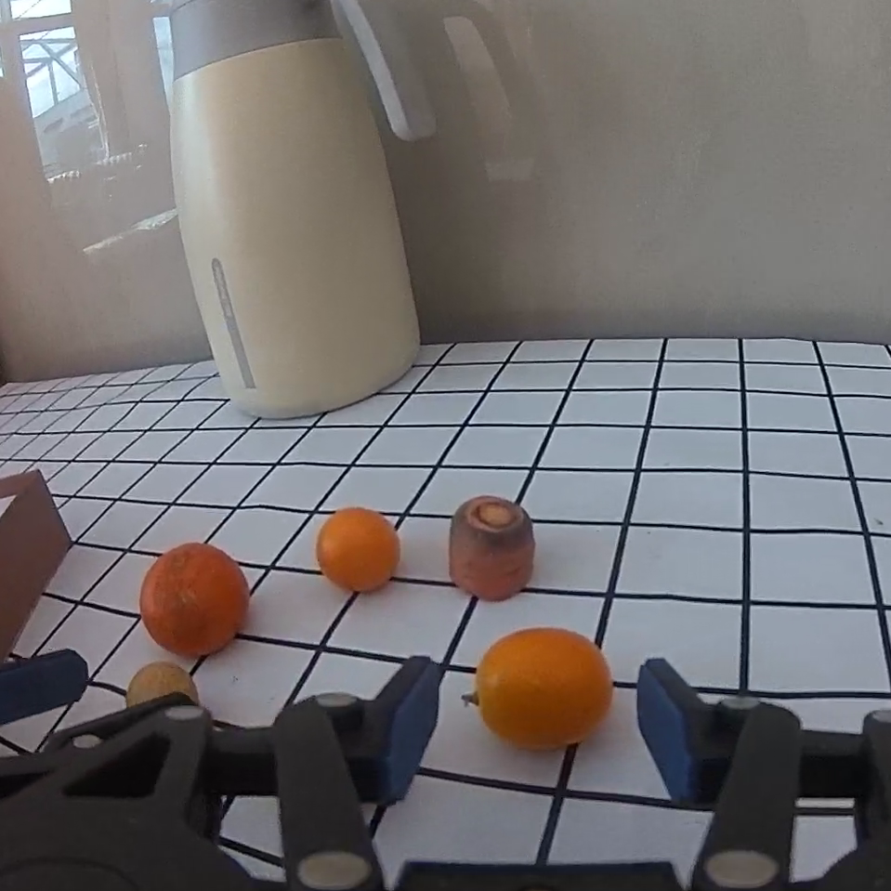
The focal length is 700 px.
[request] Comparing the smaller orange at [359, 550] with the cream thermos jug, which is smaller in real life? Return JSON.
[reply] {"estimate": "smaller orange"}
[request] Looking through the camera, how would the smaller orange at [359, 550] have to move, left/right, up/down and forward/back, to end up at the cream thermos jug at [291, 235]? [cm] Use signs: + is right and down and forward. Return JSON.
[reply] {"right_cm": -6.8, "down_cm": -16.1, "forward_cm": 9.2}
